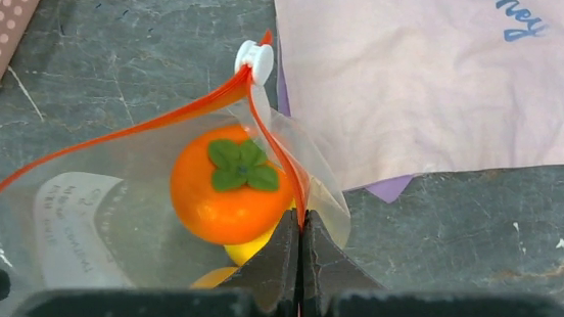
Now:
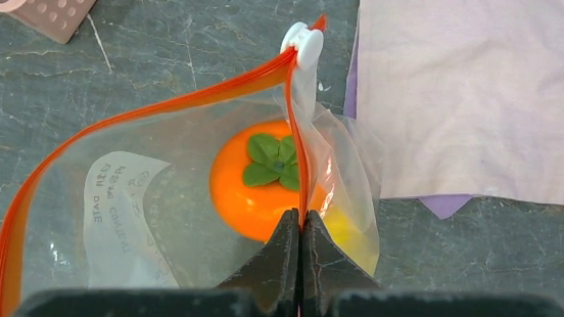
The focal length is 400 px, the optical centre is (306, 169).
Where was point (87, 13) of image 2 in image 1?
[7, 66]
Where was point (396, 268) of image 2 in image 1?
[356, 257]
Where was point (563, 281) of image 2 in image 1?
[511, 239]
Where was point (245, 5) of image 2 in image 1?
[166, 33]
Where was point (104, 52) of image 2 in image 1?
[32, 101]
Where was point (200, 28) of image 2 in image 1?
[126, 62]
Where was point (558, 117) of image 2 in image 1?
[477, 88]
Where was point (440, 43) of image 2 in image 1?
[358, 38]
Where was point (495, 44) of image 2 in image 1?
[407, 31]
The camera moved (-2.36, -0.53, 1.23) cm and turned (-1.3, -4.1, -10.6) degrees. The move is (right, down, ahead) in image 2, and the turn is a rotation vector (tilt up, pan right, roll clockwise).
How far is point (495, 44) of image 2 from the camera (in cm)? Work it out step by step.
Same point in image 1: (407, 31)
Lens distortion: small
Without the rotation = (407, 31) rotated by (1.3, 4.1, 10.6) degrees = (464, 42)
Parallax in x = 464 - 495 = -31 px
Pixels from centre = 464 - 306 = 158 px
Depth = (focal length · move right - pixels from centre · move ahead) / parallax = (400 · (-2.36) - 158 · 1.23) / (-31) = (-944 - 194.34) / (-31) = -1138.34 / (-31) = 36.7 cm
